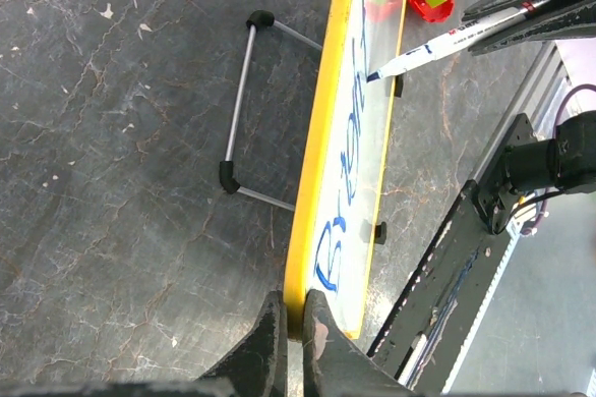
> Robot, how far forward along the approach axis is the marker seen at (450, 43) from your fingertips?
13 cm more.
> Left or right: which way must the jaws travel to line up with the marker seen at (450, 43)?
Right for the marker seen at (450, 43).
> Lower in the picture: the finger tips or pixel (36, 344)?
In the picture, pixel (36, 344) appears lower than the finger tips.
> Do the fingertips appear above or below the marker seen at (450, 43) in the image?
In the image, the fingertips are below the marker seen at (450, 43).
